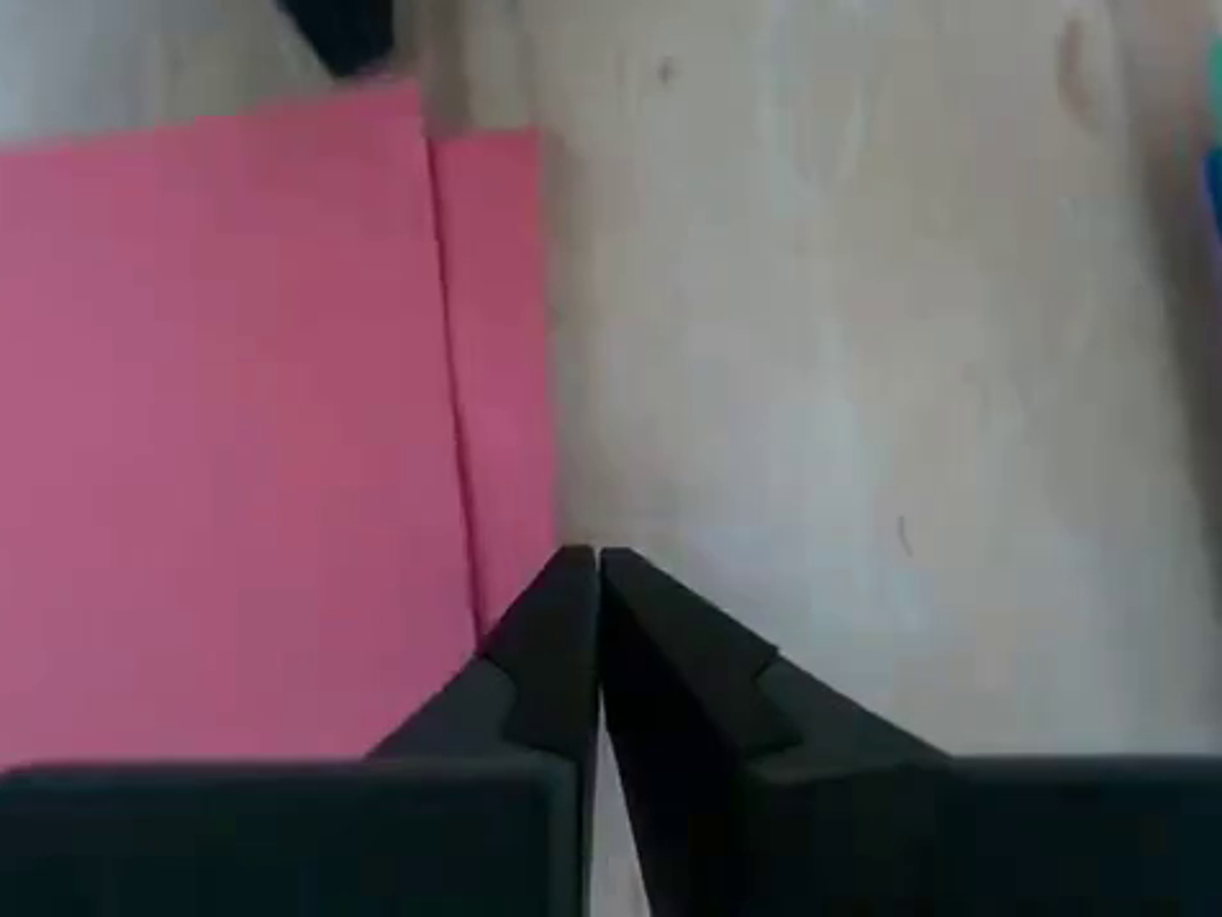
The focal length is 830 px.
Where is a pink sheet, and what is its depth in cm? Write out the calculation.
Pixel: (486, 163)
Opposite edges: (455, 384), (548, 378)
Span in pixels = sqrt((548 - 455)**2 + (384 - 378)**2) = 93 px
Actual span ~ 1.3 cm
Depth = focal length * actual span / span in pixels = 830 * 1.3 / 93 = 11.6 cm
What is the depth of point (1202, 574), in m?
0.11
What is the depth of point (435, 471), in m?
0.12
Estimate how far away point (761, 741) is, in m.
0.06
